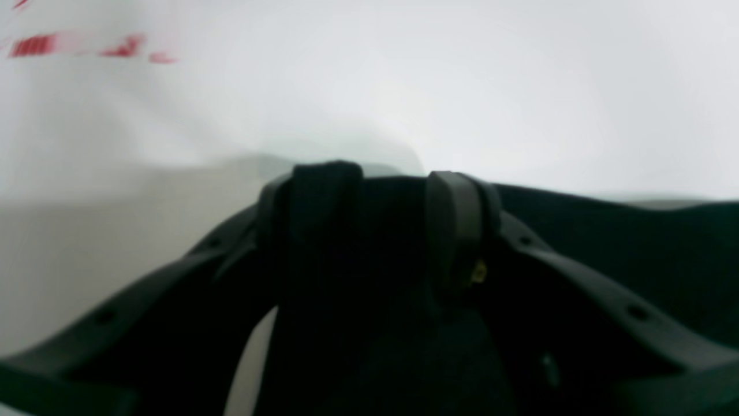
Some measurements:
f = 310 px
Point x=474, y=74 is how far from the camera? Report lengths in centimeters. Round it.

Approx. 13 centimeters

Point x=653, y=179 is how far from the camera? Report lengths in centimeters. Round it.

Approx. 12 centimeters

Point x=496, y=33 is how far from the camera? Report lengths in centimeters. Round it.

Approx. 13 centimeters

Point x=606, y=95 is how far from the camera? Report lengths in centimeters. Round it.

Approx. 13 centimeters

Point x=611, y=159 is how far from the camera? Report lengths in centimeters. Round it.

Approx. 12 centimeters

